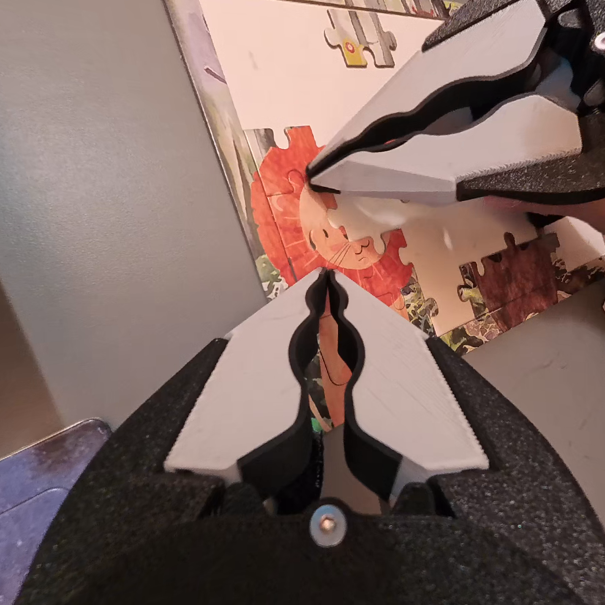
[INFO] estimated depth of the lion near [323, 233]: 163 millimetres.
[INFO] viewer distance to the tray near [279, 53]: 167 millimetres.
[INFO] the spot at pixel [505, 287] compared to the spot at pixel [442, 39], nearer: The spot at pixel [442, 39].
